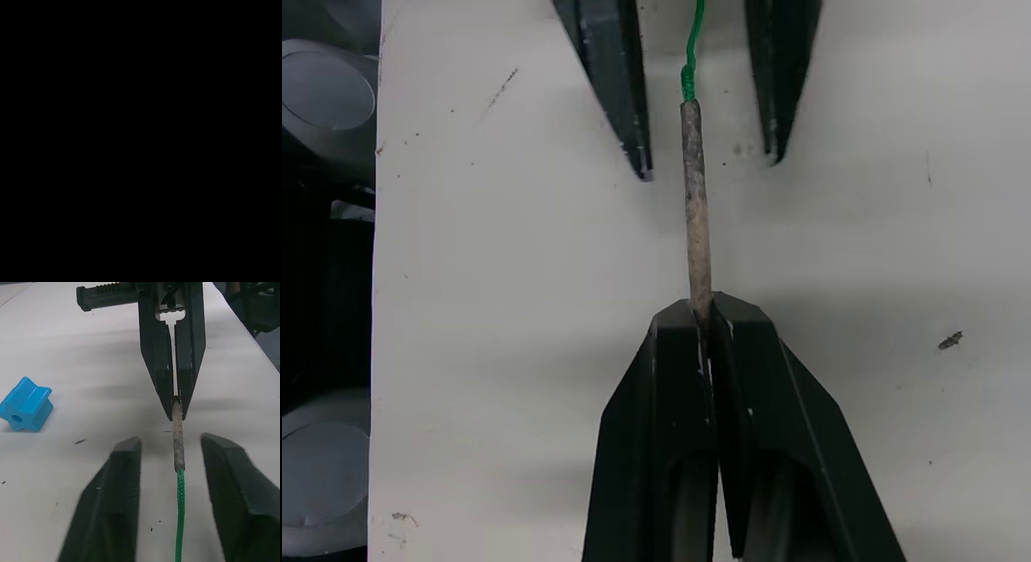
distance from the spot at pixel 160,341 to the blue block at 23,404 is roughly 10.8 cm
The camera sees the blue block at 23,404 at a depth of 16.4 cm.
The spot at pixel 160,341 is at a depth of 11.6 cm.
